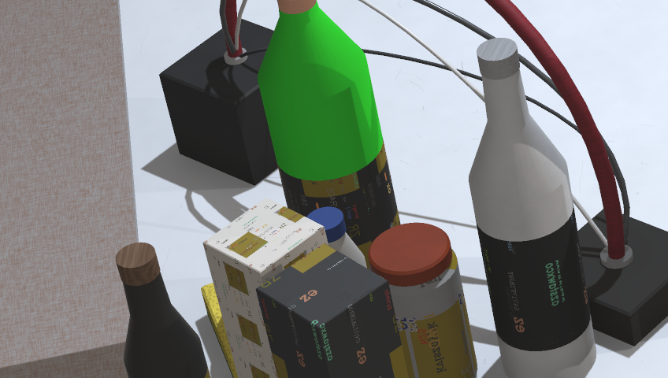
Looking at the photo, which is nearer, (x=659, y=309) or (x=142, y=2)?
(x=659, y=309)

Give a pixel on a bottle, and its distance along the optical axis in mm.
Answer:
[326,123], 2095 mm

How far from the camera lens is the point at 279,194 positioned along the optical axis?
238.9 centimetres

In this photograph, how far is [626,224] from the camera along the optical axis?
2.164 metres

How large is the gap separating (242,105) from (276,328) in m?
0.429

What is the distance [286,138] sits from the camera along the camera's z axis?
2.115 meters

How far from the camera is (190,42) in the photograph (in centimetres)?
261.7

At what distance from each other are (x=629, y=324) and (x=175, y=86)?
511 mm

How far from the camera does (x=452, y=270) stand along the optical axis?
206.8 cm

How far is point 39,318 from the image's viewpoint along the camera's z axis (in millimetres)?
3487

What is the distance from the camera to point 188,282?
7.577 feet

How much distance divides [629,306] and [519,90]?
240 millimetres

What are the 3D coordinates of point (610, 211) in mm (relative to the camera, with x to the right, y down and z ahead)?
(220, 18, 2130)

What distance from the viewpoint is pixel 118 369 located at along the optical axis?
337.3 cm

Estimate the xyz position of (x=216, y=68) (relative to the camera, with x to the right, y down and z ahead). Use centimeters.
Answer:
(-10.6, -10.8, 239.9)

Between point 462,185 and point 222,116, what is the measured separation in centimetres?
22.2

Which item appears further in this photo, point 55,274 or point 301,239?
point 55,274

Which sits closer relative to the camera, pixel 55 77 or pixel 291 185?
pixel 291 185
